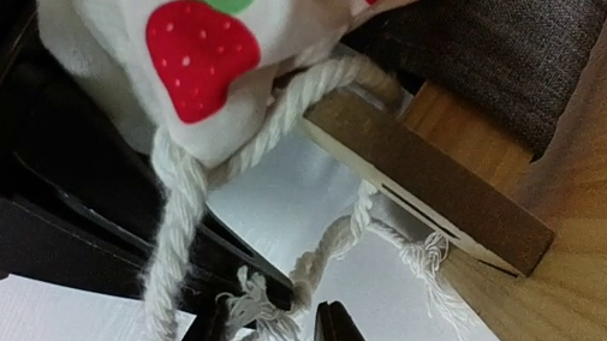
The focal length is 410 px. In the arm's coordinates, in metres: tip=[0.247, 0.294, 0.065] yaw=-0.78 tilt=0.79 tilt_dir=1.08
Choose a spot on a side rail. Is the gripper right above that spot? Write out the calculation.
Side rail: at (429, 171)
Spot straight below the gripper: (322, 285)
Error right in the image ≈ 0.037 m
Error up in the image ≈ 0.032 m
Image right, in the arm's axes = (cos(yaw), sin(yaw)) = (cos(-0.78), sin(-0.78)) = (0.711, -0.703)
Image up, in the arm's axes = (-sin(yaw), cos(yaw)) = (0.703, 0.711)
Move = error right × image right + error up × image up = 0.037 × (0.711, -0.703) + 0.032 × (0.703, 0.711) = (0.049, -0.003) m
New position = tip + move = (0.247, 0.294) + (0.049, -0.003) = (0.296, 0.291) m
Length of the move = √(0.049² + (-0.003)²) = 0.049 m
Lined up (within 0.02 m)? 0.049 ≥ 0.02, so no
